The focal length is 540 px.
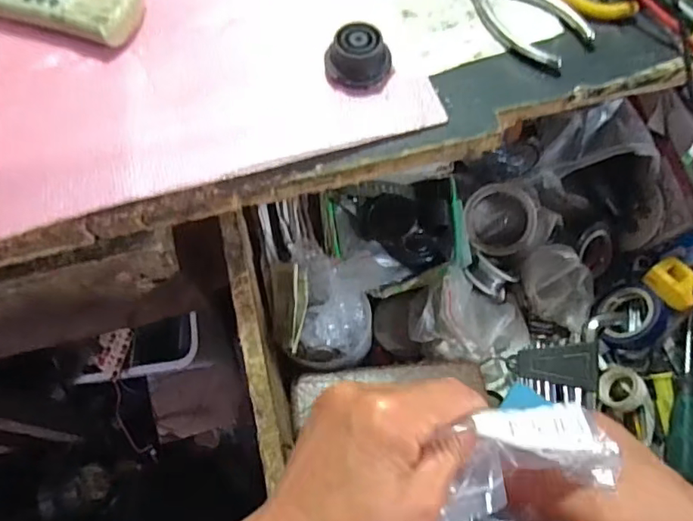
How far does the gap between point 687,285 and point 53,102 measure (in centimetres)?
47.3

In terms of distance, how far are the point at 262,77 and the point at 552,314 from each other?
289 mm

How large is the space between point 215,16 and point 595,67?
0.247 m

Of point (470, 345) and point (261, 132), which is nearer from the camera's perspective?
point (261, 132)

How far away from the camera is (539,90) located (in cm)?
32.9

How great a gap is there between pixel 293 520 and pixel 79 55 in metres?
0.314

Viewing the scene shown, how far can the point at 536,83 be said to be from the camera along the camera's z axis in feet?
1.087

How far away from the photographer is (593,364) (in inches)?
17.35

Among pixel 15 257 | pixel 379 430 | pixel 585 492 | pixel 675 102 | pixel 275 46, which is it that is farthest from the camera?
pixel 675 102

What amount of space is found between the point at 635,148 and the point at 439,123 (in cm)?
17.7

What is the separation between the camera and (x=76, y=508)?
0.913 m

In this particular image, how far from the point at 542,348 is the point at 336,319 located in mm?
173

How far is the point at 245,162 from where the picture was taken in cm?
31.0

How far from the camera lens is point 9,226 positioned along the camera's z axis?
291 mm

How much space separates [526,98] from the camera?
0.328 metres

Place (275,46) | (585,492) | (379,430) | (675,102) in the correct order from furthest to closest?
(675,102) → (275,46) → (585,492) → (379,430)

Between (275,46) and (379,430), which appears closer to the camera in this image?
(379,430)

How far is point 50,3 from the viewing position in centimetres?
35.1

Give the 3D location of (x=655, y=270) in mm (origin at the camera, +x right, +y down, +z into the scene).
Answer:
(246, 8, 434)

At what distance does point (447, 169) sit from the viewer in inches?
17.91

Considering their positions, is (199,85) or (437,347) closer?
(199,85)

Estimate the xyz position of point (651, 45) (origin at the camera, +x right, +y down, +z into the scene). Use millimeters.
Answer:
(188, -132, 336)

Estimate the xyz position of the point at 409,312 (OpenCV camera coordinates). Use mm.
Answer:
(53, 43, 455)
